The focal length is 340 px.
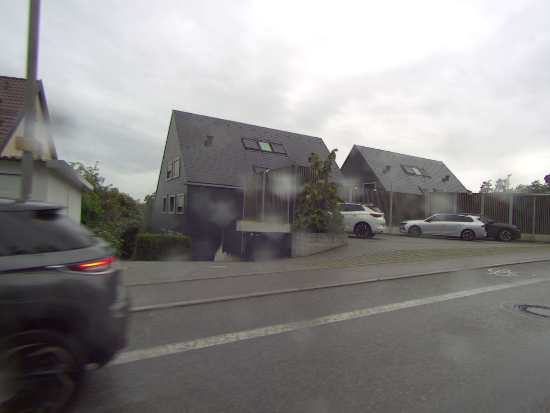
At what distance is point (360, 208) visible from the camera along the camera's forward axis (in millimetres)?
15499

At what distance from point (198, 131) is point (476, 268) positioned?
77.6ft

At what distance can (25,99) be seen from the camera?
5.18m

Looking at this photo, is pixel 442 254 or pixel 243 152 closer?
pixel 442 254

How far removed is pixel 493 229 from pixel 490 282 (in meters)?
16.4

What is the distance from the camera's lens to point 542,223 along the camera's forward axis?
886 inches

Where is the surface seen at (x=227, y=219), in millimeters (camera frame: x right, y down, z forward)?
(-3512, 927, 25008)

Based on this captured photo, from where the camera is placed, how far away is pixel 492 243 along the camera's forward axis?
1518 centimetres

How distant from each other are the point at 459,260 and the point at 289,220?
235 inches

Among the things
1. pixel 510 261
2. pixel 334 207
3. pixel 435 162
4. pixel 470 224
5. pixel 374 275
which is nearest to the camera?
pixel 374 275

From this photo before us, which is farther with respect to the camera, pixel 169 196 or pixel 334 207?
pixel 169 196

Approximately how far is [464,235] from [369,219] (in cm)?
755

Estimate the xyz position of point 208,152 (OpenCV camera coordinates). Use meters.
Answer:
(-5.27, -4.10, 26.76)

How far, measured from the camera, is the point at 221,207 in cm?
2476

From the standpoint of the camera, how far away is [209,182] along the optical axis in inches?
960

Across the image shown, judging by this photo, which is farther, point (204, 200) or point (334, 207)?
point (204, 200)

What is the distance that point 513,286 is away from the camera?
22.5ft

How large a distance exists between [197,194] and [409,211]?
14.9 m

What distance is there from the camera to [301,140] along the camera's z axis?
3476 cm

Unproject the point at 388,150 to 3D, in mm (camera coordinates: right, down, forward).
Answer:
(13993, -6586, 41762)

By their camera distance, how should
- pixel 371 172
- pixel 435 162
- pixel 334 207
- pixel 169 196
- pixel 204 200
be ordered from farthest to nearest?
pixel 435 162 > pixel 371 172 > pixel 169 196 > pixel 204 200 > pixel 334 207

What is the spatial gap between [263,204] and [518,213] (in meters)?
18.1

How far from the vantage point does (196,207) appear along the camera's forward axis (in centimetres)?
2386
